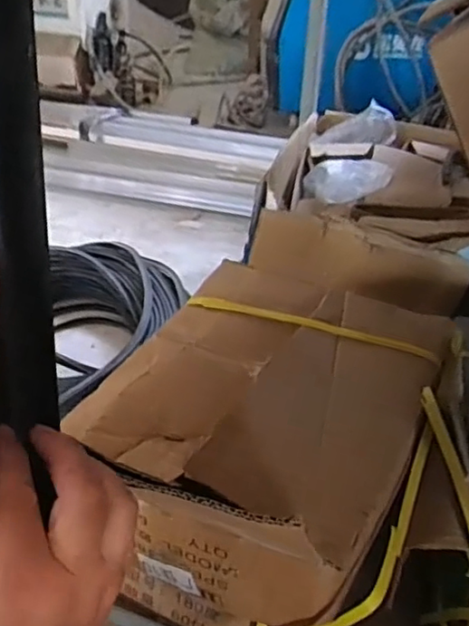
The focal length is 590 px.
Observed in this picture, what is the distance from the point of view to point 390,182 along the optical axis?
1.171 metres

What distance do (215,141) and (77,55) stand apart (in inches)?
26.31

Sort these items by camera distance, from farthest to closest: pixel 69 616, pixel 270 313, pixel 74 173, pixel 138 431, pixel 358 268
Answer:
pixel 74 173 → pixel 358 268 → pixel 270 313 → pixel 138 431 → pixel 69 616

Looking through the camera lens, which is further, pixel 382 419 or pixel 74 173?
pixel 74 173

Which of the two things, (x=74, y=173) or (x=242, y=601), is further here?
(x=74, y=173)

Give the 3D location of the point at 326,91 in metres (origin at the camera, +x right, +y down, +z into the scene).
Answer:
(0.317, -0.756, 2.333)

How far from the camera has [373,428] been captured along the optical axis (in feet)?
1.689

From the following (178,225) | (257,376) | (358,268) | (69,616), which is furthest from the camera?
(178,225)

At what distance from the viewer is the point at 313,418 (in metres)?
0.535

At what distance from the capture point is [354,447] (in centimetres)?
50.0

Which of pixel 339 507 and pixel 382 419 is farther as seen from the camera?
pixel 382 419

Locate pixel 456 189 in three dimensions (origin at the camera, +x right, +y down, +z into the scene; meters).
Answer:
(0.414, -0.217, 1.212)

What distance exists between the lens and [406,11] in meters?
2.374

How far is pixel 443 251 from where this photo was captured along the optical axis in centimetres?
97.1

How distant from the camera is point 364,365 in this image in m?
0.599

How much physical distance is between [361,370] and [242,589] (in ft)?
0.799

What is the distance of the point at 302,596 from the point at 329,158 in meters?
0.961

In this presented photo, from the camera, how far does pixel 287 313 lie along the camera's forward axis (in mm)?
680

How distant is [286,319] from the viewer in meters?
0.670

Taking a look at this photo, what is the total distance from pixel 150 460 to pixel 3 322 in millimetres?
235

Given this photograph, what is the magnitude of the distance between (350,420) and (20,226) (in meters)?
0.350

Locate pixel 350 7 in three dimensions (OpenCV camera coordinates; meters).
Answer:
(0.393, -1.021, 2.339)

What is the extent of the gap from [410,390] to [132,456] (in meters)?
0.268
